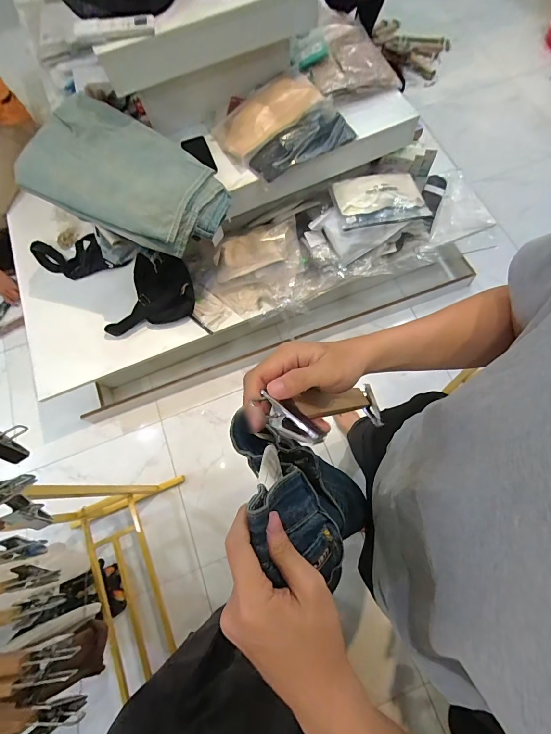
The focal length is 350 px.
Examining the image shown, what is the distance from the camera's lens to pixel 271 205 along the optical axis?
128.1 centimetres

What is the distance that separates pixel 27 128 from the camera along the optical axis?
1.608m

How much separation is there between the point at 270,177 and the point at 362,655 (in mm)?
1578

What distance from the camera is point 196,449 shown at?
145.2 cm

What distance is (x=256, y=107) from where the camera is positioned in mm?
1102

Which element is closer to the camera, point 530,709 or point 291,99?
point 530,709

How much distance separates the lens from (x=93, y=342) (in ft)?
4.454

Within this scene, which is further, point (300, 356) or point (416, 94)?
point (416, 94)

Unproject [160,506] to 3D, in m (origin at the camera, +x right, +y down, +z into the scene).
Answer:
(-0.440, 0.548, 1.400)

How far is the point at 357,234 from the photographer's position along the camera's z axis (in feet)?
3.903

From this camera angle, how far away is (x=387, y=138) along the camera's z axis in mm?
1162

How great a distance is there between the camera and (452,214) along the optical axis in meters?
1.270

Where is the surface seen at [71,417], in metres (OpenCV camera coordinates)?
(-0.846, 0.218, 1.557)

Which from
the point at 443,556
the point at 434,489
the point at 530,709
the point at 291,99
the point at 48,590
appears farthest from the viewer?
the point at 291,99

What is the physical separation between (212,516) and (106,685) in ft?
1.943

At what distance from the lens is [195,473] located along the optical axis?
1377mm

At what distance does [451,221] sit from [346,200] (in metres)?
0.424

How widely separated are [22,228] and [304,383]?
1.646 m

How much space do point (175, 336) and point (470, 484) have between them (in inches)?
46.68

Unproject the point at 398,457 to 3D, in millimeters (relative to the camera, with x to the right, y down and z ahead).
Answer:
(178, 130, 488)

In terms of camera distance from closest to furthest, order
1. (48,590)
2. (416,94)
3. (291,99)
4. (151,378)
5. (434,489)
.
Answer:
(434,489) < (48,590) < (291,99) < (151,378) < (416,94)

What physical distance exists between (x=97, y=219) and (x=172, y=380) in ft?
2.222

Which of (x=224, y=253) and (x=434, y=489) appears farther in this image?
(x=224, y=253)
